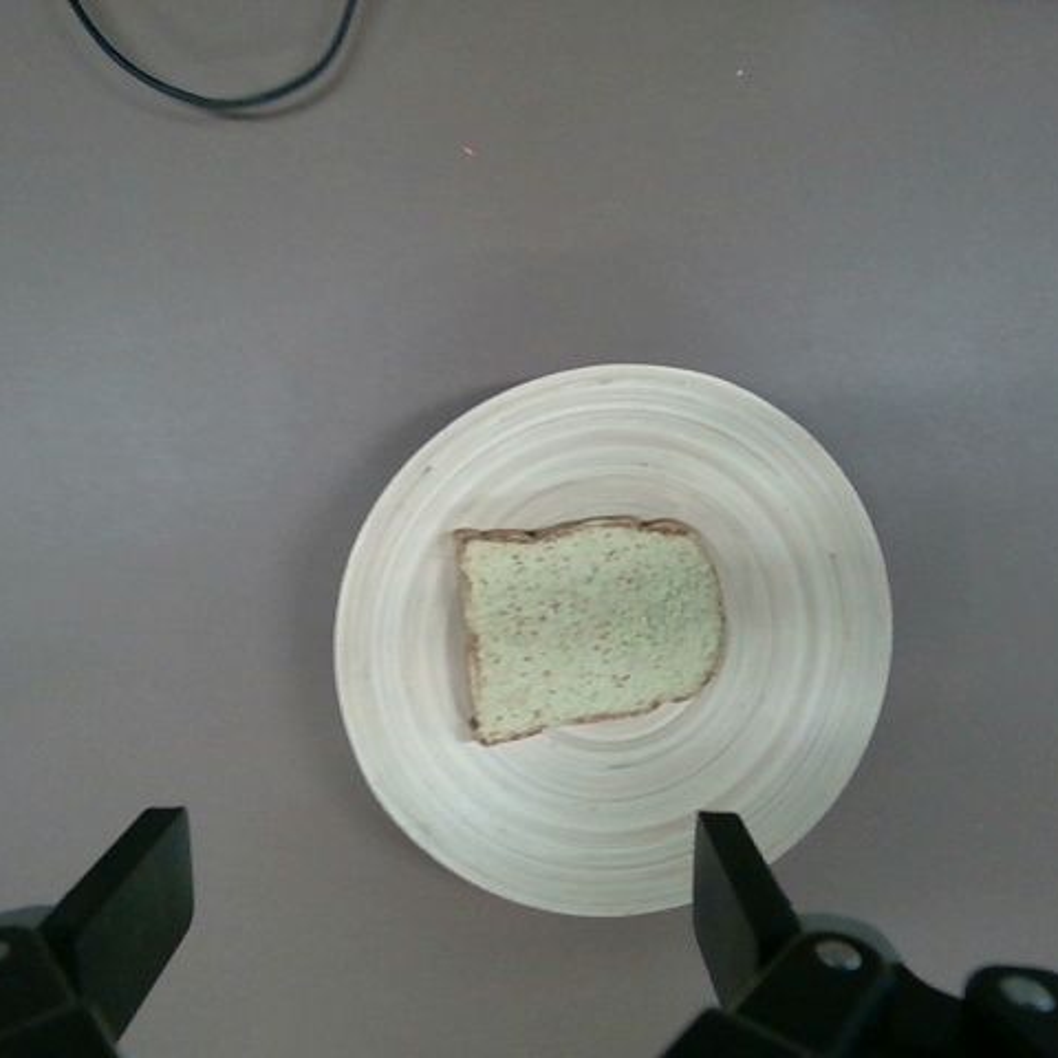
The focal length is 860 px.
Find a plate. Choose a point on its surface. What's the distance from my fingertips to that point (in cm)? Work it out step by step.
Where the fingertips would meet: at (442, 861), depth ≈ 16.4 cm
Plate: at (569, 821), depth ≈ 48.5 cm
Forward = object depth - fingertip depth = 48.5 - 16.4 = 32.1 cm
Right of the fingertips ≈ 5.2 cm
Down from the fingertips ≈ 9.8 cm
Distance = √(forward² + right² + down²) = √(32.1² + 5.2² + 9.8²) = 34.0 cm
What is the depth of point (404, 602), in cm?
46.0
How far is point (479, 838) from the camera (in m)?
0.47
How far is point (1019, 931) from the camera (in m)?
0.55
